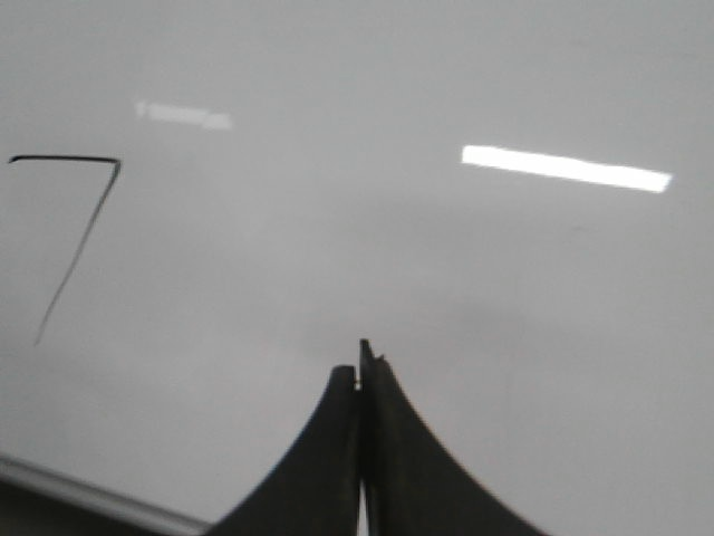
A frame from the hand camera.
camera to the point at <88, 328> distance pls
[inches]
16.5in

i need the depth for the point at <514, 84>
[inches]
12.5in

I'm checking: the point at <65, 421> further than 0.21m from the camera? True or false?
True

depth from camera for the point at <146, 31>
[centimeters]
37.9cm

